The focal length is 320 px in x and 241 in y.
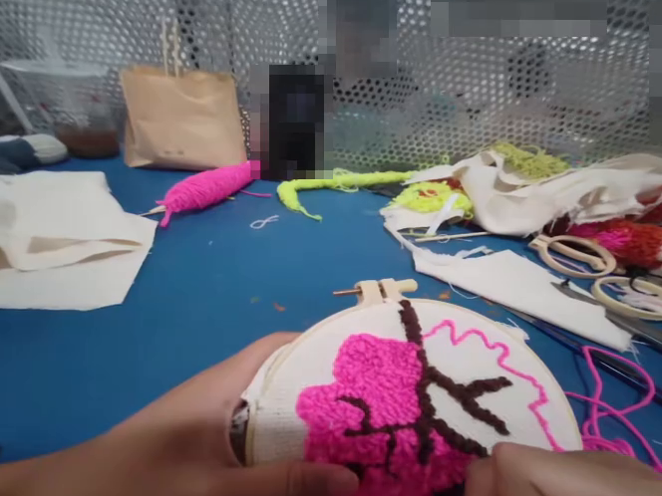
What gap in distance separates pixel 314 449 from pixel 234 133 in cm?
44.5

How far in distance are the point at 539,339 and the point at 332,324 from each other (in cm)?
19.6

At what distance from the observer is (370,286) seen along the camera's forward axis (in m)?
0.163

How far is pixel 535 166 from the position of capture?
444 mm

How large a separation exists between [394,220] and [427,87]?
2192mm

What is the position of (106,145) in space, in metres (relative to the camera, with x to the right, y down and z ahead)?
(-0.295, -0.175, 0.432)

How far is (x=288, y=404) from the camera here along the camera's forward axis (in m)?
0.117

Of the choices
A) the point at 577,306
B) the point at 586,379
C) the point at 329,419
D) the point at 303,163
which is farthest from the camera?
the point at 303,163

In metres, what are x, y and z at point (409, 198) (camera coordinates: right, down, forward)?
(0.095, -0.076, 0.400)

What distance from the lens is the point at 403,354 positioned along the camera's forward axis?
143 mm

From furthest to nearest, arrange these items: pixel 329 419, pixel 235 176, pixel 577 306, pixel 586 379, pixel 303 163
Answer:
pixel 303 163 > pixel 235 176 > pixel 577 306 > pixel 586 379 > pixel 329 419

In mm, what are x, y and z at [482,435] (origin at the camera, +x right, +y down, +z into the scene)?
(69, 114, 132)

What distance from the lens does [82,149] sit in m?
0.419

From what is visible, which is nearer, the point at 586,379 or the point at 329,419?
the point at 329,419

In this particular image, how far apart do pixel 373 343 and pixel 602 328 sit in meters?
0.236

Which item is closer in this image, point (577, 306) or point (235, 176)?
point (577, 306)

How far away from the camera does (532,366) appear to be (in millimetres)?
160

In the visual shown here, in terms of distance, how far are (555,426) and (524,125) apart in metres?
3.085

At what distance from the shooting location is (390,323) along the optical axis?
150mm

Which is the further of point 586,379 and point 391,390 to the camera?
point 586,379

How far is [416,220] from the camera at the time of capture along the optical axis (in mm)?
379

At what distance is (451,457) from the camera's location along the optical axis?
123 millimetres

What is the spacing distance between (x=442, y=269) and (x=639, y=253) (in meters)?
0.205
